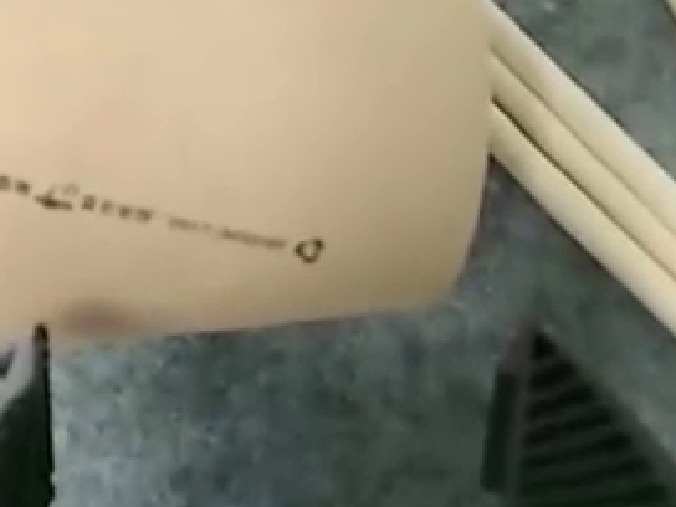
Question: What's the distance from my viewpoint to pixel <187, 200> (millimetres)?
Answer: 125 mm

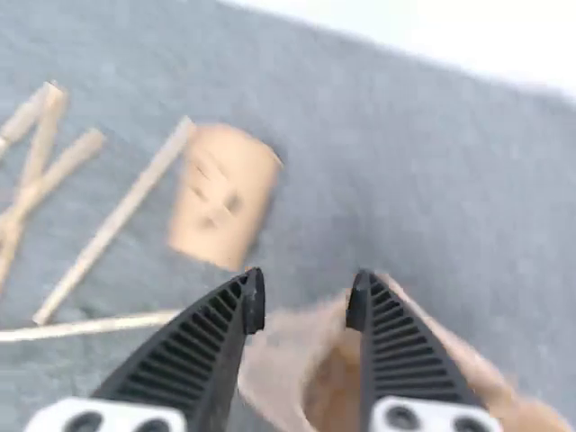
Question: What's the distance from my viewpoint to pixel <116, 82> (millimetres)?
Answer: 349 mm

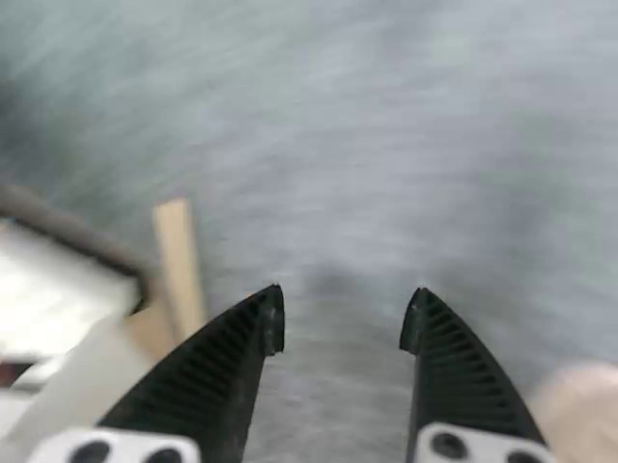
Question: What's the distance from my viewpoint to pixel <334, 155> (millimetres)?
Answer: 136 mm

